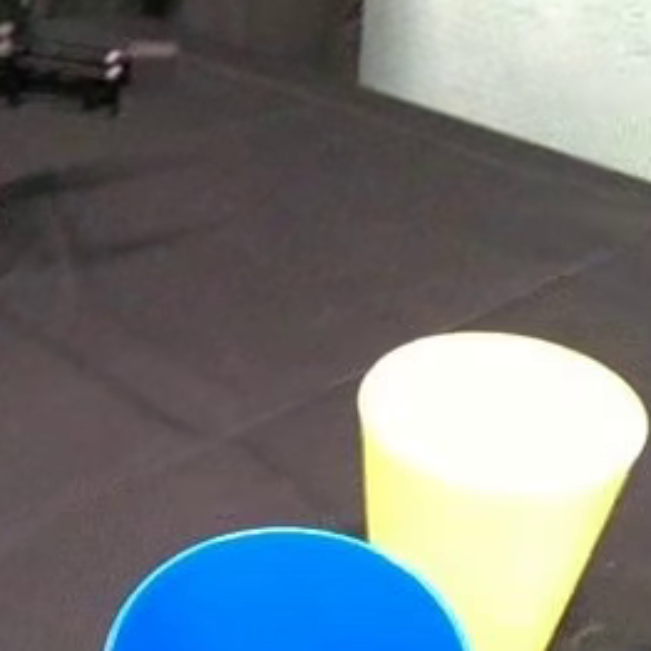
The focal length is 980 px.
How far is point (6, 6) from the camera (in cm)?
38.1
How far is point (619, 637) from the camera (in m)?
0.277
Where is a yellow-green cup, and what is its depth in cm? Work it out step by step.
Position in the image: (500, 441)
Endpoints: (363, 449), (587, 556)
Apparent size = √((587 - 363)² + (556 - 449)²) = 248 px
Physical size ≈ 5.5 cm
Depth = focal length × physical size / apparent size = 980 × 5.5 / 248 = 21.7 cm
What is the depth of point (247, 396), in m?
0.377
